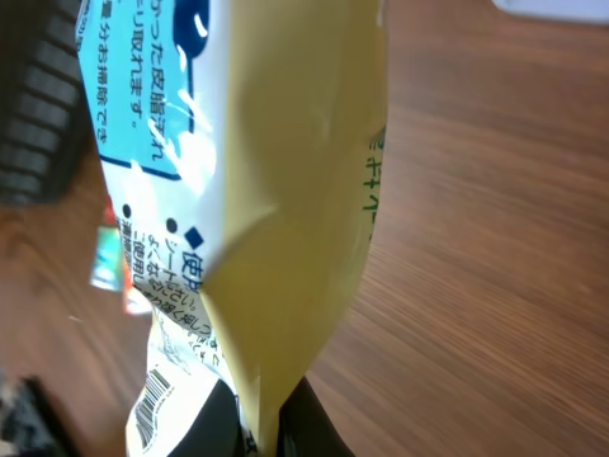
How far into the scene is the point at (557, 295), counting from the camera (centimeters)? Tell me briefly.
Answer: Estimated at 27.4 cm.
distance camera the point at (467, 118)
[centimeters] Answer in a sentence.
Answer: It's 32.1 cm away.
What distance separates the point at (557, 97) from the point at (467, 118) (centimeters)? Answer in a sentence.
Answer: I get 5.6 cm.
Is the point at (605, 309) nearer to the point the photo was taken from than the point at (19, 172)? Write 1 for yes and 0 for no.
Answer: 1
